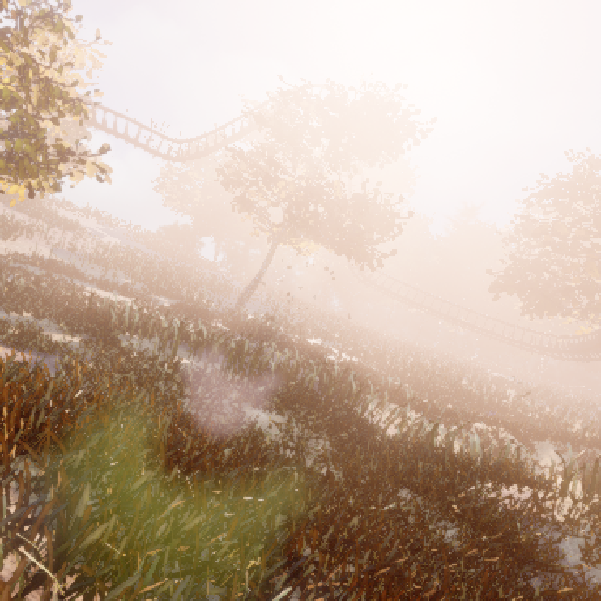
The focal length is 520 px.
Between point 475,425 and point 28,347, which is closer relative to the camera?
point 28,347

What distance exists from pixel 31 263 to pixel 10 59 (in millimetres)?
18730

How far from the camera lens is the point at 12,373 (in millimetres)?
4457

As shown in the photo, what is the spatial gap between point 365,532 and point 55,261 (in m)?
27.4

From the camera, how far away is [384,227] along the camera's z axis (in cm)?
3075

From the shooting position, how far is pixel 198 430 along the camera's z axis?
6.11m

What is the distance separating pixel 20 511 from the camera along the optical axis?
2131 mm

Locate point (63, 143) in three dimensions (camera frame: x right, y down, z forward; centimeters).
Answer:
(-429, -282, 913)

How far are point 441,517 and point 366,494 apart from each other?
3.98 feet

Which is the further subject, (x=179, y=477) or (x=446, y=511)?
(x=446, y=511)

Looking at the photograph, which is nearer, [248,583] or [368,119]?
[248,583]

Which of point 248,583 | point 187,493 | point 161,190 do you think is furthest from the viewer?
point 161,190

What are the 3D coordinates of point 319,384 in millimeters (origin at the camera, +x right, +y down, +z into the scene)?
(580, 2847, 17418)

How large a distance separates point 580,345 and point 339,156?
91.6 ft

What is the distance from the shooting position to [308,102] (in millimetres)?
29584

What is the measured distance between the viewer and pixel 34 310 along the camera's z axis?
539 inches

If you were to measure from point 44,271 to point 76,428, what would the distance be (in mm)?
24002

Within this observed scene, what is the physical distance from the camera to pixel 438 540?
6.47 meters

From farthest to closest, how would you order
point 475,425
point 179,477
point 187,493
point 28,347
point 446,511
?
point 475,425 → point 28,347 → point 446,511 → point 179,477 → point 187,493

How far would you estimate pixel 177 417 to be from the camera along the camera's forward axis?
6.34 metres

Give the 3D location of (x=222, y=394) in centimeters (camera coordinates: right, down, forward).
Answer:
(-157, 186, 1005)

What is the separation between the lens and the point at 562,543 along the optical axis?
7989 mm

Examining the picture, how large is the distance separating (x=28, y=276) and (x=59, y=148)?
48.7 ft
